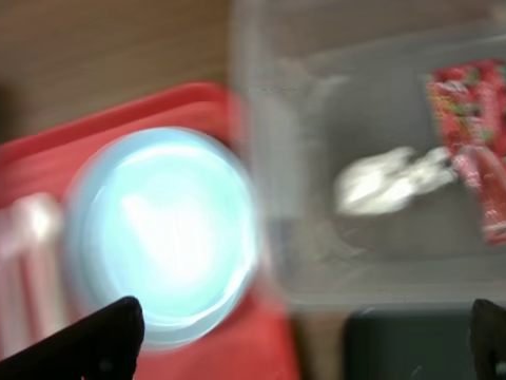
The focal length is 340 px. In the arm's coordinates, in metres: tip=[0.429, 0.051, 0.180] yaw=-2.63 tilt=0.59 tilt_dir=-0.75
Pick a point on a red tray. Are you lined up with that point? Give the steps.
Red tray: pixel (32, 165)
Where the gripper would land: (351, 262)
Error right in the picture ≈ -0.330 m
Error up in the picture ≈ 0.092 m
Picture right, in the arm's axes = (cos(yaw), sin(yaw)) = (cos(-2.63), sin(-2.63)) = (-0.872, -0.490)
Picture up, in the arm's axes = (-sin(yaw), cos(yaw)) = (0.490, -0.872)
Move = error right × picture right + error up × picture up = -0.330 × (-0.872, -0.490) + 0.092 × (0.490, -0.872) = (0.333, 0.081) m
New position = tip + move = (0.429, 0.051) + (0.333, 0.081) = (0.762, 0.132) m
Distance to move = √(0.333² + 0.081²) = 0.343 m
Lined up (within 0.02 m)? 0.343 ≥ 0.02, so no
